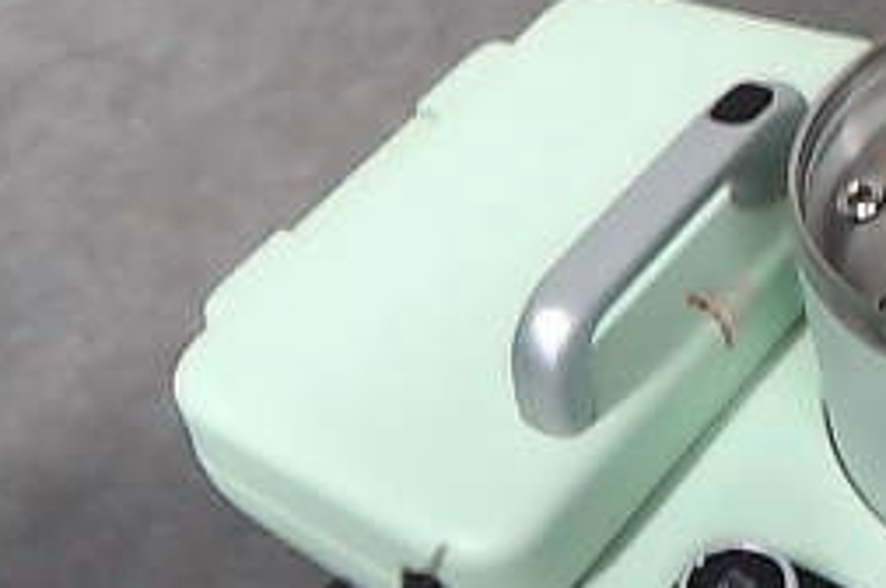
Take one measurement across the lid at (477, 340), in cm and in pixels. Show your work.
Real size ≈ 25.3 cm
Opposite edges: (306, 546), (744, 19)
Size in the image = √((744 − 306)² + (546 − 19)²) = 685 px
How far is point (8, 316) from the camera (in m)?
0.741
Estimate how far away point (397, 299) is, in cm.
53.6
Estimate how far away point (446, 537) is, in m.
0.461
